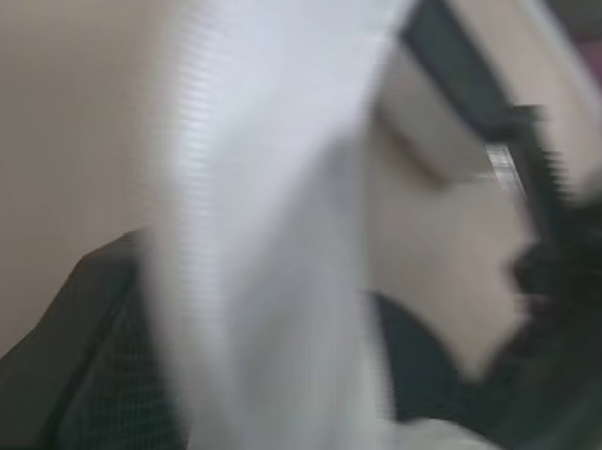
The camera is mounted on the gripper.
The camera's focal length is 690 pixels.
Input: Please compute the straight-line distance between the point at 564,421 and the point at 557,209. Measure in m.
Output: 0.060
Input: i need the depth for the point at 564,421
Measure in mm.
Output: 155
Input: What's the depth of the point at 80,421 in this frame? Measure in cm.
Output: 6.4
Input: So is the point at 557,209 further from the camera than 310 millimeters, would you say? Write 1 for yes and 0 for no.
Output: 0
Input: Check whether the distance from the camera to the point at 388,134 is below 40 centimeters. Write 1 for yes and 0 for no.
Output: 1
